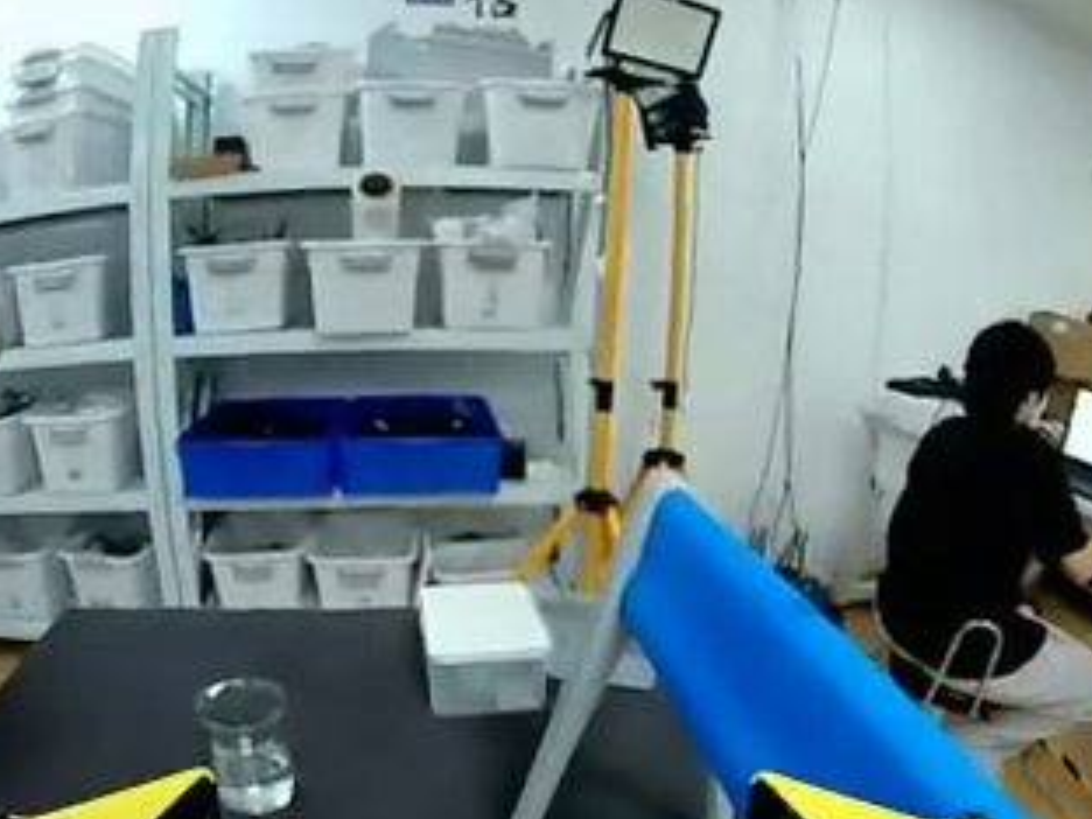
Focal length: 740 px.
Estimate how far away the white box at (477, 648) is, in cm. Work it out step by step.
Real size: about 10.8 cm
Opposite edges: (423, 651), (552, 644)
Size in the image = sqrt((552 - 423)^2 + (651 - 644)^2) = 129 px
Distance from the camera = focal length * real size / size in the image = 740 * 10.8 / 129 = 62.0 cm
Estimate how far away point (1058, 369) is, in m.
2.251
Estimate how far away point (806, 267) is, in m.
2.374
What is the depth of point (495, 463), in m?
1.906
